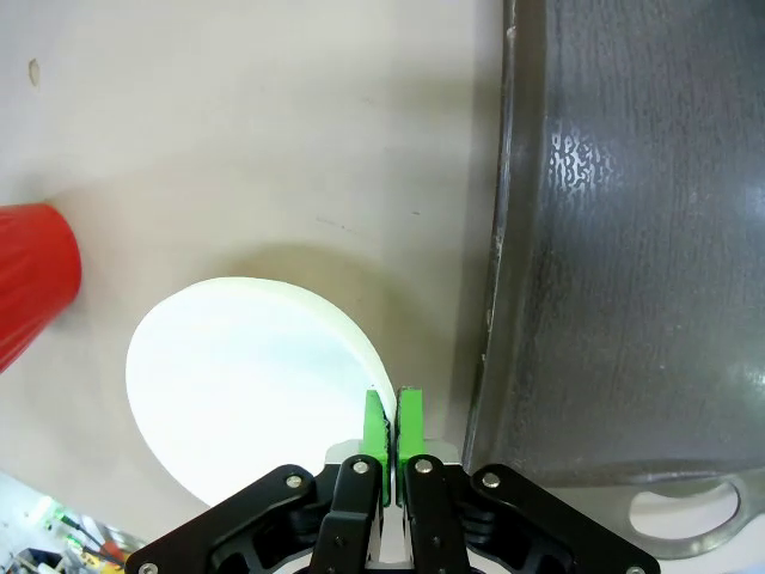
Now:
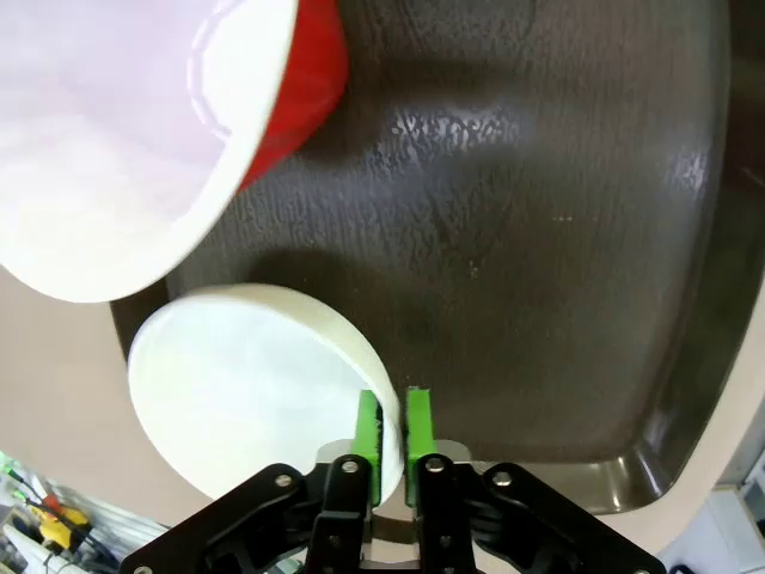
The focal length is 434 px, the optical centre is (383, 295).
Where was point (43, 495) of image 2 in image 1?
[102, 541]
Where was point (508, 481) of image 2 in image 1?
on the gripper
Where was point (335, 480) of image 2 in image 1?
on the gripper
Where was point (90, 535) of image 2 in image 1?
out of view
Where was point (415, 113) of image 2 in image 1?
out of view
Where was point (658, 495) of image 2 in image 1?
out of view
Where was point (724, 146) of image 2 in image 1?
out of view
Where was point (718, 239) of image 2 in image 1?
out of view
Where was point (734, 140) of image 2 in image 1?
out of view
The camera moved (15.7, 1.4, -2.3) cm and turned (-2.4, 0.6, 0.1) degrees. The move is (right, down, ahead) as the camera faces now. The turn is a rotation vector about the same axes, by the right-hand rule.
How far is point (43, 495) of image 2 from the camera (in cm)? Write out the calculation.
Same point in image 1: (102, 541)
Lens distortion: too large to triangulate
Estimated depth: about 56.4 cm
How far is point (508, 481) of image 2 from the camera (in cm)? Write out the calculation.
Same point in image 1: it moves with the camera, so can't triangulate
Estimated depth: about 9.5 cm
